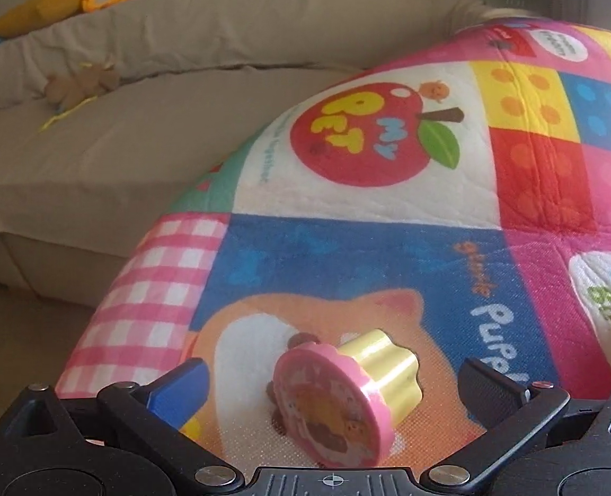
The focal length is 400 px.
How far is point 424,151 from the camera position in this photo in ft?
0.98

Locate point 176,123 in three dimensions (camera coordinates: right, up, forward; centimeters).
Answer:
(-25.6, 24.7, 72.6)

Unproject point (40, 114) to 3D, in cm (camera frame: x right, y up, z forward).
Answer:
(-83.1, 42.2, 98.3)

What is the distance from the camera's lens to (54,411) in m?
0.07

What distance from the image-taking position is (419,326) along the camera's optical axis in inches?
8.20

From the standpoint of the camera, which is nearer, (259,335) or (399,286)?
(259,335)

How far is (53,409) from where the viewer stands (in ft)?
0.24

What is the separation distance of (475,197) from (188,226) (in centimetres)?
21.6

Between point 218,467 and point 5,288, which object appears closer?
point 218,467

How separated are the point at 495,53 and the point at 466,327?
0.31 metres

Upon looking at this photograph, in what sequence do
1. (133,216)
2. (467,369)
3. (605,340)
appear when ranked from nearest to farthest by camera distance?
(467,369)
(605,340)
(133,216)

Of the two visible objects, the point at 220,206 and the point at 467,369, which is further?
the point at 220,206

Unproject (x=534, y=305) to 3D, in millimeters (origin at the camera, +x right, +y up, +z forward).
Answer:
(141, -34, 213)

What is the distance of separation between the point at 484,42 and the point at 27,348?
1154 mm

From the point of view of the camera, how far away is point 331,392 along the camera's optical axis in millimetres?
131

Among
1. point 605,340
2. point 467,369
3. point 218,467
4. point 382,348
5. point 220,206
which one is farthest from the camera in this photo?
point 220,206

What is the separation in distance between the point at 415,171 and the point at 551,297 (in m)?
0.14

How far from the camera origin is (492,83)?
32.3 centimetres

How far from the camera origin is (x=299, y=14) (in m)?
0.93

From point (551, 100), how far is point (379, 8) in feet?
2.47

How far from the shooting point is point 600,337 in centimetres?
18.7

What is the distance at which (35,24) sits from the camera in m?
1.06

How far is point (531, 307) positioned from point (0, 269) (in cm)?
122.4
